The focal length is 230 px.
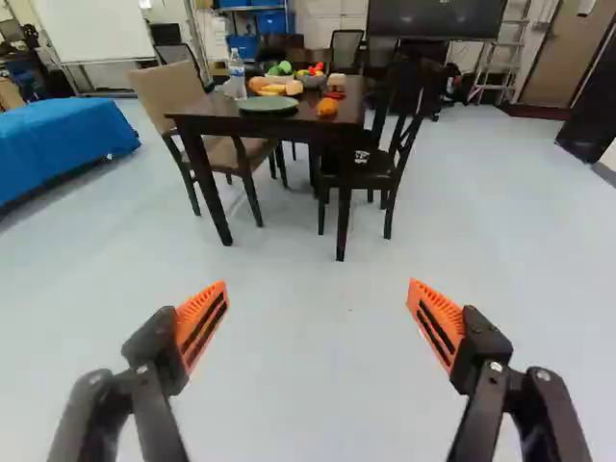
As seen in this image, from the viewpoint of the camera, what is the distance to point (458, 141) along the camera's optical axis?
263.4 cm

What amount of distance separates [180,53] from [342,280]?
328.6cm

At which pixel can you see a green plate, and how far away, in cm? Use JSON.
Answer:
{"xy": [269, 105], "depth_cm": 90.5}

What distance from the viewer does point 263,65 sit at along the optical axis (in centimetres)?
308.2

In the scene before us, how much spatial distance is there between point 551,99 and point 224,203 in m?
5.78

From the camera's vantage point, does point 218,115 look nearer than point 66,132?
Yes

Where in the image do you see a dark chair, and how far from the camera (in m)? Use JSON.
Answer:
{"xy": [350, 174], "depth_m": 0.947}

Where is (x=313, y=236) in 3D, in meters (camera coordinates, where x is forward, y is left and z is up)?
(1.415, 0.027, 0.034)

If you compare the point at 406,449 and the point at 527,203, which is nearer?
the point at 406,449

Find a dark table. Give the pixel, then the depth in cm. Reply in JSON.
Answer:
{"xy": [221, 123], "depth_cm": 86.5}

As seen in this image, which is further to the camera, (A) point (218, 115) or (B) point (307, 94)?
(B) point (307, 94)

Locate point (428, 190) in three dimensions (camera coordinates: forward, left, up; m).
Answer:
(1.830, -0.892, 0.416)

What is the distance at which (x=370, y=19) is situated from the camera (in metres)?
2.86

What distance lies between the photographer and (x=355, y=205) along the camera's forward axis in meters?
1.66

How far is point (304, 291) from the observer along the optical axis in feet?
3.69

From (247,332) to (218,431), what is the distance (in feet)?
1.10

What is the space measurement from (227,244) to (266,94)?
813mm

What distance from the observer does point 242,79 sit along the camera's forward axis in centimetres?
95.7

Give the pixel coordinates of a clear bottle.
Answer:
(236, 74)

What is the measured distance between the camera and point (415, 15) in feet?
8.96

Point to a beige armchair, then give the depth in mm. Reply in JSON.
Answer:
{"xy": [172, 90], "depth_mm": 1171}

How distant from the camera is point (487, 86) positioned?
12.265 feet
